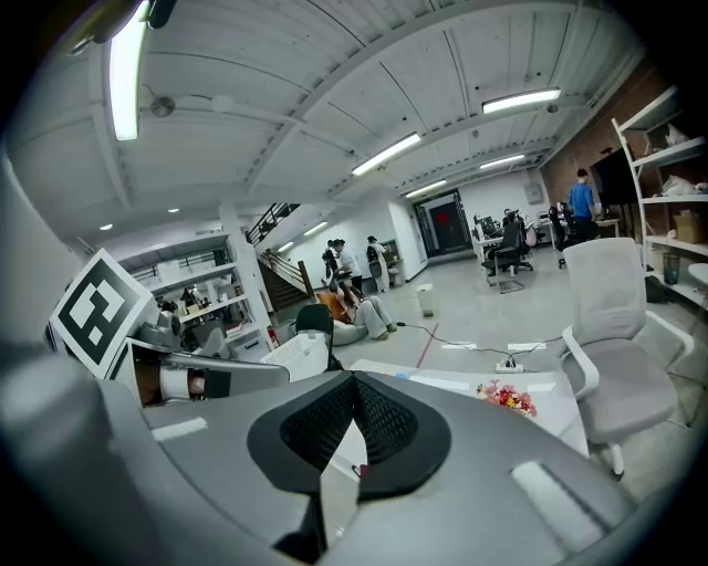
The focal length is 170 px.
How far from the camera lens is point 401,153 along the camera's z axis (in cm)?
255.7

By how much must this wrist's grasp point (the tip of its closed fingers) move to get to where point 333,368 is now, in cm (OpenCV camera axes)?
(-12.2, 45.0, 86.4)

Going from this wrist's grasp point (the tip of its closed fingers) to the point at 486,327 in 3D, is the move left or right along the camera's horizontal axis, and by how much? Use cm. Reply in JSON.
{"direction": "right", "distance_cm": 136.4}

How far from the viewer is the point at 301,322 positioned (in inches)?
48.55

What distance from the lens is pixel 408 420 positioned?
2.47 inches

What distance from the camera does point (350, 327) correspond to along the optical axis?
2.075 metres

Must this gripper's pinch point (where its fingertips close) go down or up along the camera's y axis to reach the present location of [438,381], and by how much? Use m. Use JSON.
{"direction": "down", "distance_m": 0.343}

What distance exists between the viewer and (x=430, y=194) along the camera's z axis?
4.984 metres

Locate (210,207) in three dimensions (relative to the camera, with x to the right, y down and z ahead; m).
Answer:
(-2.391, -1.338, 2.115)

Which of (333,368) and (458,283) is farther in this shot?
(458,283)

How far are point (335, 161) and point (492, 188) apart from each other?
4903 mm

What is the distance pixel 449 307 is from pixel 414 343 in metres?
0.941

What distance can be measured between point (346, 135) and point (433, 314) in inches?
114.01

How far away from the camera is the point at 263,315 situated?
2.349 m

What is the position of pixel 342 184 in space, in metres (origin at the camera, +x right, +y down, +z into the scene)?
(-0.279, -2.416, 3.531)

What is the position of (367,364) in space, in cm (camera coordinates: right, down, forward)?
(7.5, 43.1, 88.6)

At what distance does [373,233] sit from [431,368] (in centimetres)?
417.9

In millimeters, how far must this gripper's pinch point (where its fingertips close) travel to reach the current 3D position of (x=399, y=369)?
781

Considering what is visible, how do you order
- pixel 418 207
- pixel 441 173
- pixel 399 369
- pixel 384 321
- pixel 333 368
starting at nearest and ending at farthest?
pixel 399 369, pixel 333 368, pixel 384 321, pixel 441 173, pixel 418 207

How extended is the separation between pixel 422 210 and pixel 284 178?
4812 mm

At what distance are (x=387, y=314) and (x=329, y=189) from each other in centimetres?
331.9

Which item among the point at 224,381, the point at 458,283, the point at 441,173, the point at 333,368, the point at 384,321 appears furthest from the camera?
the point at 441,173

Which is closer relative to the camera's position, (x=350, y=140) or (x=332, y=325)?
(x=332, y=325)

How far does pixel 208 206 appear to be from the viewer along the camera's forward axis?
205.4 centimetres

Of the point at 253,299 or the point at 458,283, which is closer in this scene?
the point at 253,299

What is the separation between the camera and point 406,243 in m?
4.773

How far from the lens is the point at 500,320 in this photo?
1.444m
